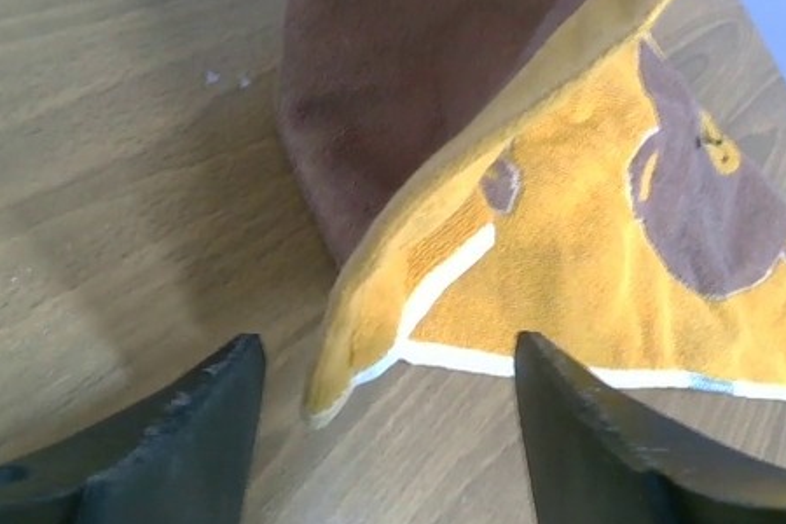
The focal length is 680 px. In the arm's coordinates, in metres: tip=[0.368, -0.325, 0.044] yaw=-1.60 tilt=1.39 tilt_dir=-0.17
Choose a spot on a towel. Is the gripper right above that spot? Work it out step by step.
Towel: at (510, 168)
Where the gripper would land: (300, 378)
Gap right in the image ≈ 0.073 m
Gap up in the image ≈ 0.086 m
Image right, in the arm's axes = (cos(yaw), sin(yaw)) = (cos(-1.60), sin(-1.60)) = (-0.029, -1.000)
Image up, in the arm's axes = (-sin(yaw), cos(yaw)) = (1.000, -0.029)
Move = gap right × image right + gap up × image up = 0.073 × (-0.029, -1.000) + 0.086 × (1.000, -0.029) = (0.084, -0.075) m
New position = tip + move = (0.368, -0.325) + (0.084, -0.075) = (0.452, -0.400) m
Length of the move = √(0.084² + (-0.075)²) = 0.113 m
Lined up (within 0.02 m)? 0.113 ≥ 0.02, so no
